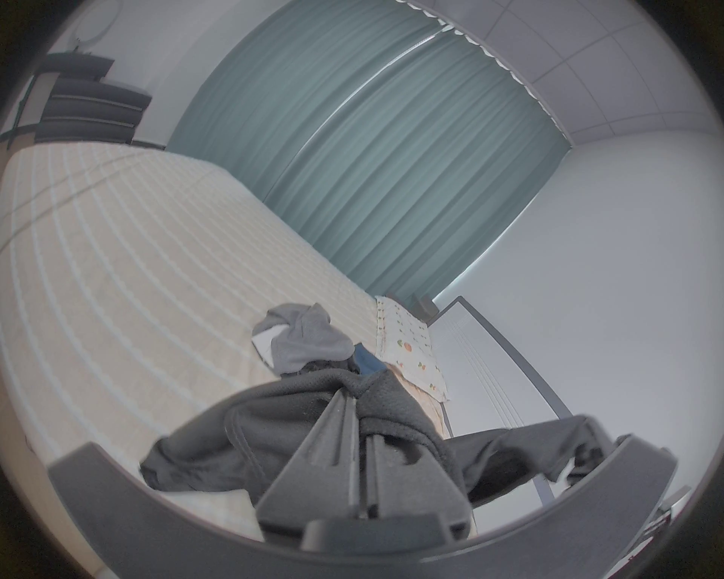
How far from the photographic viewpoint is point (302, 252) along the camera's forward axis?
3.543 ft

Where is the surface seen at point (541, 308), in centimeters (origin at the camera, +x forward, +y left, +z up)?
(73.0, -86.8, -9.2)

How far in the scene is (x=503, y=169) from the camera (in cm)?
127.8

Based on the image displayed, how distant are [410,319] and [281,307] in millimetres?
925

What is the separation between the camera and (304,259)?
1045 millimetres

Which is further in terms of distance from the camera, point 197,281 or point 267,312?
point 267,312

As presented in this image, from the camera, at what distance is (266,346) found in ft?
1.364

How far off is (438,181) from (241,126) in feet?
5.958

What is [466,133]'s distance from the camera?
3.977 feet

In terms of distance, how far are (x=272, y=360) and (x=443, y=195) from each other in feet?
5.306

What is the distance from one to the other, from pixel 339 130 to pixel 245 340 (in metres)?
1.645

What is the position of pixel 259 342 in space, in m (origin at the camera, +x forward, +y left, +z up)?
(0.418, 0.239, -0.125)

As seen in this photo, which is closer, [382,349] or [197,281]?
[197,281]

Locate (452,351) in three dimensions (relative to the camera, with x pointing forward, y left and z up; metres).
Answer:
(1.031, -0.520, -0.355)

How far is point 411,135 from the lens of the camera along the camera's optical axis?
1269mm

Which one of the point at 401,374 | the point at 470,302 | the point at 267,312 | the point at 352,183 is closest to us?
the point at 267,312

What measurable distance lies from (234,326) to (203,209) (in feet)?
1.899

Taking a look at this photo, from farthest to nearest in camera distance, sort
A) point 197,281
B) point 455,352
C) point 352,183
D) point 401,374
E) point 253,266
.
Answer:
point 352,183 > point 455,352 > point 401,374 > point 253,266 > point 197,281

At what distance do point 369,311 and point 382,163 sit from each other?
115.0 centimetres

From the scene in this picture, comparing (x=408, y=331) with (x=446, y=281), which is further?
(x=446, y=281)

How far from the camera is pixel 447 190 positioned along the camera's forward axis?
1.397 meters

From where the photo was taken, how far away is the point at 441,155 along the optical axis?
1.304 meters

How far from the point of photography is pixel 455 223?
4.879 feet
